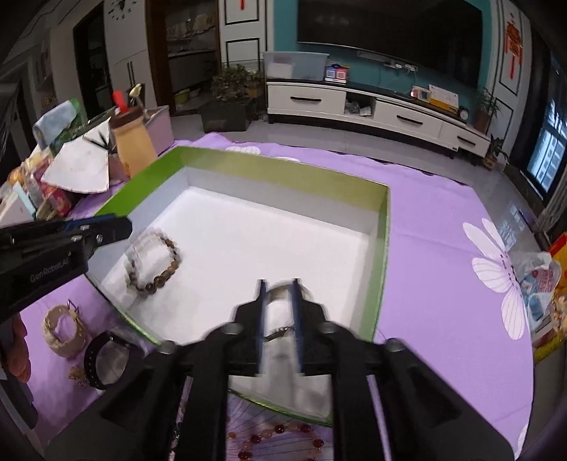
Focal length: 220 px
Operator: The point at (437, 78) and the point at (354, 159): which one is nearer to the camera?
[a] the point at (437, 78)
[b] the point at (354, 159)
Robot: b
Operator: the point at (386, 84) further than 770 mm from cam
[a] Yes
[b] No
Robot: a
Operator: Measure the straight-line distance from the point at (180, 119) to the point at (303, 385).
[a] 2535 mm
[b] 24505 mm
[c] 5400 mm
[d] 11503 mm
Robot: a
Operator: I want to know how far the point at (335, 160) is from the camera.
[a] 373 mm
[b] 184 mm
[c] 90 mm
Robot: a
Operator: Along the viewing direction, how far away is the point at (180, 119)?
[a] 4009 mm
[b] 5702 mm
[c] 1983 mm
[d] 2819 mm
Robot: c
Operator: In this image, which is closer: the point at (154, 247) or the point at (303, 385)?
[a] the point at (303, 385)
[b] the point at (154, 247)
Robot: a
